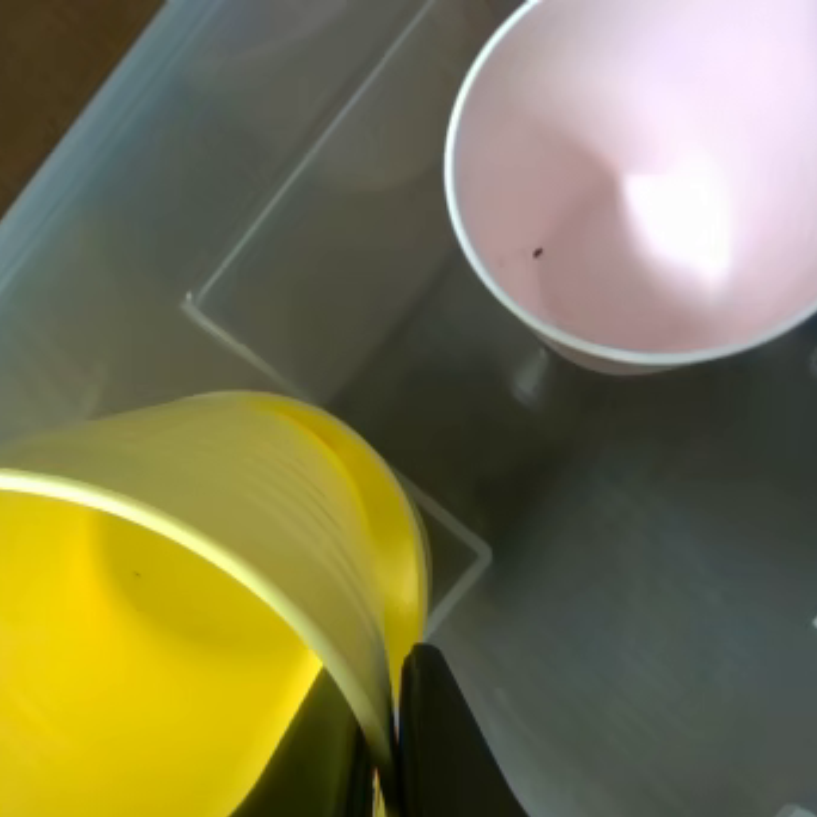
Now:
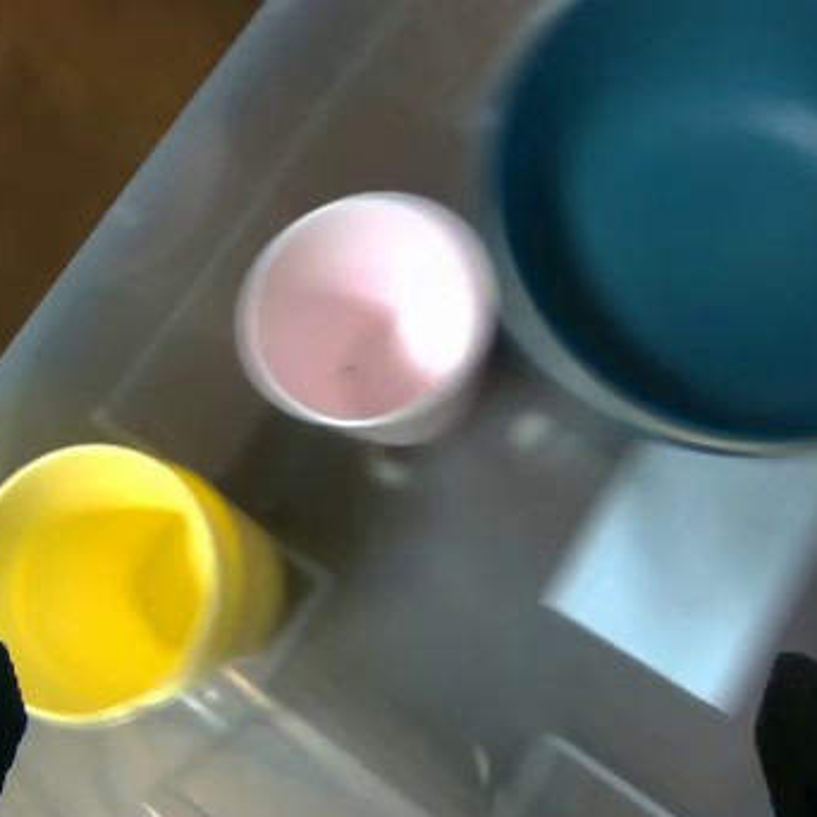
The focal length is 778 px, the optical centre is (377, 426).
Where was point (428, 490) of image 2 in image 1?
[653, 440]
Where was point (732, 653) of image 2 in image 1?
out of view
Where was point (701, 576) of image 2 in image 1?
out of view
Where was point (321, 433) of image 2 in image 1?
[494, 340]
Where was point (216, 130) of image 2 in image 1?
out of view
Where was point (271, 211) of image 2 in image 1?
out of view
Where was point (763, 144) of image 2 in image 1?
out of view
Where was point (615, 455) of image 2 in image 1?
out of view
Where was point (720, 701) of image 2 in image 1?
out of view
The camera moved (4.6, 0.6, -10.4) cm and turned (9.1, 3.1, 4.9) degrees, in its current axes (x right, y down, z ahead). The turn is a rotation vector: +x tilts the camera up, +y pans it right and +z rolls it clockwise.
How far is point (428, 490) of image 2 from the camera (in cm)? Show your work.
Same point in image 1: (653, 440)
Lens distortion: small
With the camera's turn undone = (653, 440) rotated by (-9.1, -3.1, -4.9) degrees = (615, 542)
Disparity in x = 615 − 428 = 187 px
Pixels from centre = 615 − 377 = 238 px
Depth = (focal length × move right − pixels from centre × move ahead) / disparity = (778 × 4.6 − 238 × (-10.4)) / 187 = (3578.8 − (-2475.2)) / 187 = 6054 / 187 = 32.4 cm
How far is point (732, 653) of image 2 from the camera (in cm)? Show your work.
Same point in image 1: out of view, so can't triangulate
Estimated depth ≈ 28.9 cm
